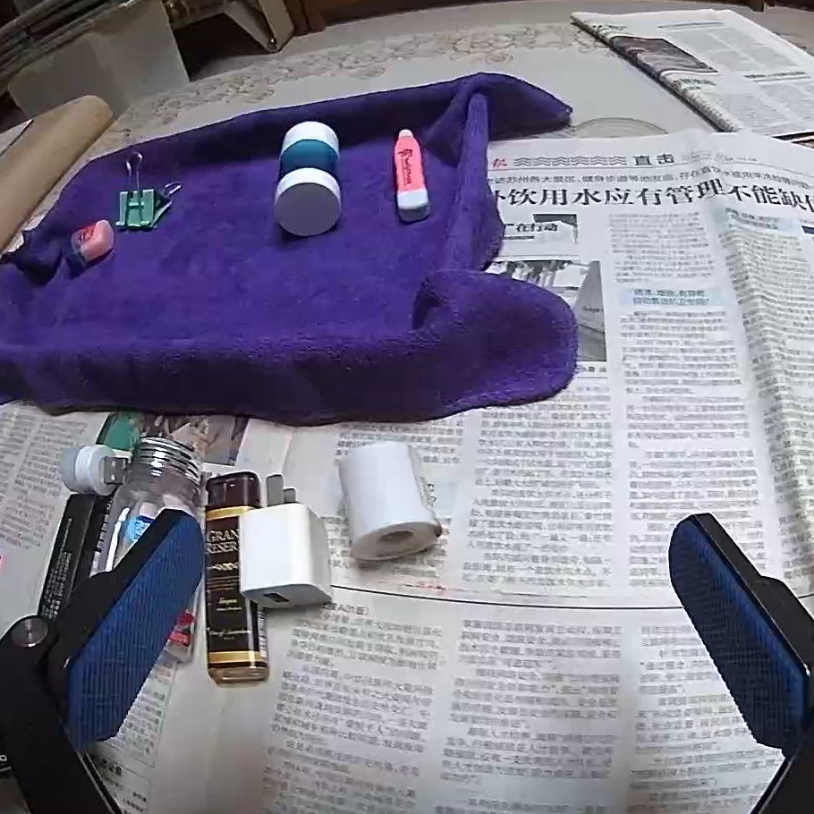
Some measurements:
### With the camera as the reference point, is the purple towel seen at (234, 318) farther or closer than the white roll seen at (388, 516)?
Farther

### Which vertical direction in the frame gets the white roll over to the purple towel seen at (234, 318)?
Up

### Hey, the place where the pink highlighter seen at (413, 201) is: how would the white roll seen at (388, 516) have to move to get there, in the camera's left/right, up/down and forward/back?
Right: 3 millimeters, up: 129 millimeters, forward: 113 millimeters

